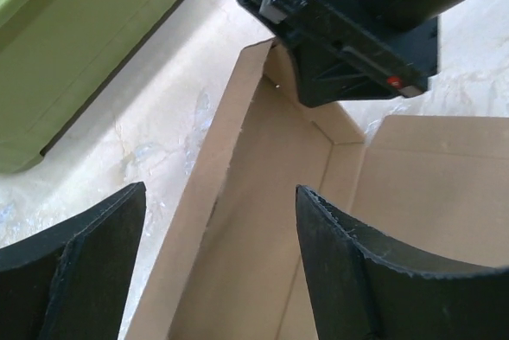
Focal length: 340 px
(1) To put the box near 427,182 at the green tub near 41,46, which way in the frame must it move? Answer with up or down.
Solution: up
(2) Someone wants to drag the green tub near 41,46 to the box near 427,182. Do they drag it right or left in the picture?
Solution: right
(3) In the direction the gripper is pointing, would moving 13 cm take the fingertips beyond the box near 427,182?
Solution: yes
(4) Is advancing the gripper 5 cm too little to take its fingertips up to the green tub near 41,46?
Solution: yes
